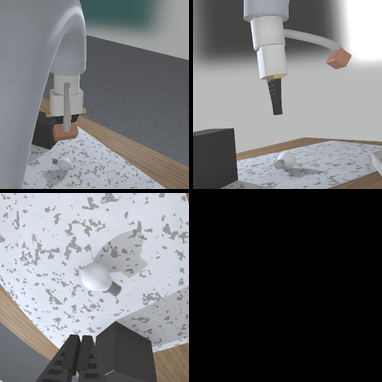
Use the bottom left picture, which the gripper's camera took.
Prompt: Work out how far the bulb at pixel (99, 278) is from the camera's viewpoint. I need it in cm. No need to be exact. Reply in plain English.
Response: Maybe 16 cm.

Prompt: So how far away from us is the box at pixel (126, 358) in this picture in cm? No need to be exact. Reply in plain English.
Response: The depth is 19 cm.

Prompt: Kindly provide the distance between the bulb at pixel (99, 278) and the point at (150, 227). I need it in cm. No need to be exact. Reply in plain English.
Response: roughly 8 cm

Prompt: Can you see whether the point at (150, 227) or the point at (121, 258) is farther from the camera? Reply in plain English.
Response: That would be the point at (121, 258).

Prompt: From the camera's point of view, which is nearer: the point at (57, 195) or the point at (30, 303)? Reply in plain English.
Response: The point at (57, 195) is closest.

Prompt: What's the straight distance from the point at (121, 258) over to the point at (148, 304) in cm? No need to be exact. Reply in plain English.
Response: About 8 cm, straight-line.

Prompt: how far the box at pixel (126, 358) from the point at (57, 195)
I need it in cm. No need to be exact. Reply in plain English.
Response: Close to 21 cm.

